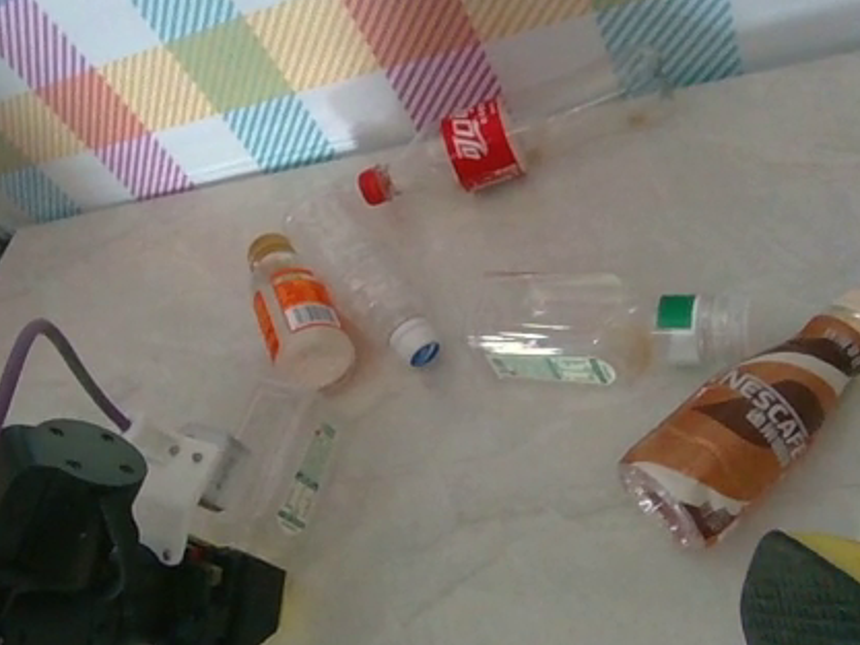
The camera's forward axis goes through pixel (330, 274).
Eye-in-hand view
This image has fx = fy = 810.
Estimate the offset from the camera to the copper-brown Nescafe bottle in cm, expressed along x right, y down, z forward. (18.9, 8.2, 38.4)
